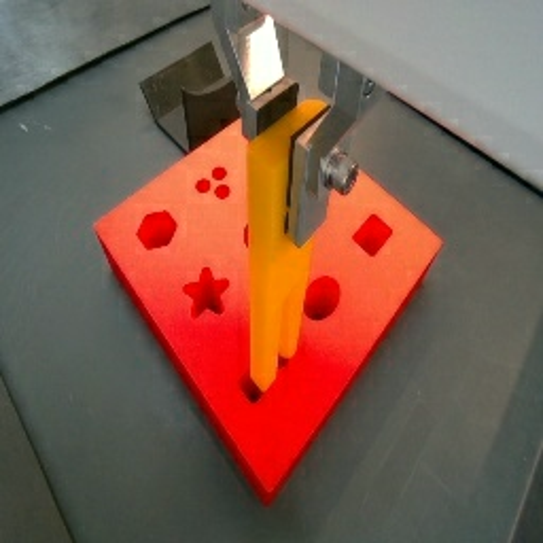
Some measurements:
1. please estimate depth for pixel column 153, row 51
20.5 inches
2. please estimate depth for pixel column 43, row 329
11.9 inches
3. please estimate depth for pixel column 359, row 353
10.0 inches
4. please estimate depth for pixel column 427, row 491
10.1 inches
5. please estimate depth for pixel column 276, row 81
4.7 inches
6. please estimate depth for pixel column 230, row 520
9.6 inches
